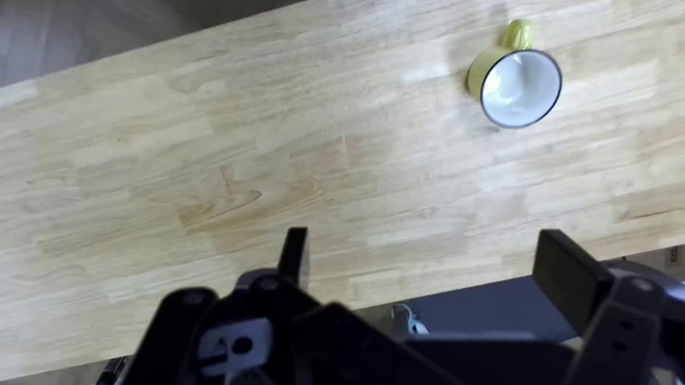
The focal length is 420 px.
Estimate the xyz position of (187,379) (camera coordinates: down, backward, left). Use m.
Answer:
(0.037, -0.083, 0.030)

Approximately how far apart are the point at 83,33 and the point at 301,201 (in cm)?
102.1

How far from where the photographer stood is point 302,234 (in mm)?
151

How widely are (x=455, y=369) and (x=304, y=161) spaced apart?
567mm

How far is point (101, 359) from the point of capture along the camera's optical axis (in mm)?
826

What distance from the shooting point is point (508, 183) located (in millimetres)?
654

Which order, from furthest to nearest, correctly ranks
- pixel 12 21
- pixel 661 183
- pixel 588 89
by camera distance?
1. pixel 12 21
2. pixel 661 183
3. pixel 588 89

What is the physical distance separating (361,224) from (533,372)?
60.2 cm

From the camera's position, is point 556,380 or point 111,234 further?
point 111,234

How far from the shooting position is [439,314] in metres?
1.114

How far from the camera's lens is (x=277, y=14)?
21.76 inches

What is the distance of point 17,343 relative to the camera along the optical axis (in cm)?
80.9

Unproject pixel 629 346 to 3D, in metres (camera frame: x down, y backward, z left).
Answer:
(0.031, -0.085, -0.058)

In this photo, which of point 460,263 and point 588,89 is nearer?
point 588,89

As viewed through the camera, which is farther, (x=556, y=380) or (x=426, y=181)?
(x=426, y=181)

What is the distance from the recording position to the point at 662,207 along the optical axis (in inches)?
26.43

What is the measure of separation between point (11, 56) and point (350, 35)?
1241 mm

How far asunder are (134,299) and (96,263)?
9.1cm

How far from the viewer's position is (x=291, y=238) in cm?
14.6

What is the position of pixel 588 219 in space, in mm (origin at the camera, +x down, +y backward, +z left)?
(43, -681, -397)

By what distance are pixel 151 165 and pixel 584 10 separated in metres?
0.643

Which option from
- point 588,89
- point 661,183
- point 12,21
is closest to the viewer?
point 588,89

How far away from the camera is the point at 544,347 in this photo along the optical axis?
3.68 inches
